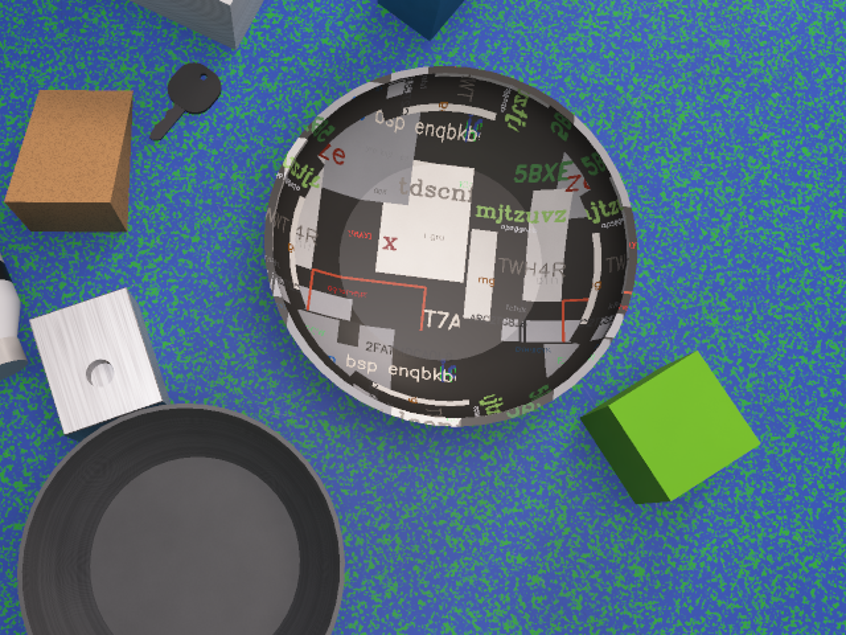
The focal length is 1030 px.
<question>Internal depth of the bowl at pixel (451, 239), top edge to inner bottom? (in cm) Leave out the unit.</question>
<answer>4</answer>
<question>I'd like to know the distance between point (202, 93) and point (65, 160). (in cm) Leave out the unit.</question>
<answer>9</answer>
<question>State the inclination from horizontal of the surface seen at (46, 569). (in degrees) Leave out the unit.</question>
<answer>74</answer>
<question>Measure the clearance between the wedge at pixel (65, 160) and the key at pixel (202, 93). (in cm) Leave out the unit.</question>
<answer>1</answer>
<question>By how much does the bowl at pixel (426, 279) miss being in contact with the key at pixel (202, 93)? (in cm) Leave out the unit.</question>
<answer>7</answer>
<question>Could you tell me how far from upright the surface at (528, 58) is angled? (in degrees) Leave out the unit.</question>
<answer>90</answer>
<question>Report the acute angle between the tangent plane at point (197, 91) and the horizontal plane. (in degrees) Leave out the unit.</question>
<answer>0</answer>
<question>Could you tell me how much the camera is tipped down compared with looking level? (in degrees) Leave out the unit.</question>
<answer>76</answer>
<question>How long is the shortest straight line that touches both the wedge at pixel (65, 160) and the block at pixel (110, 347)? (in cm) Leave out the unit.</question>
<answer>4</answer>
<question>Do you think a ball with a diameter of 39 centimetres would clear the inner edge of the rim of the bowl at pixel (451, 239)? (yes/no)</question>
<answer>No.</answer>
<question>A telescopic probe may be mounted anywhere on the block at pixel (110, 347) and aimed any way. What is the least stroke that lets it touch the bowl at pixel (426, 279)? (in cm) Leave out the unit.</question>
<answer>7</answer>
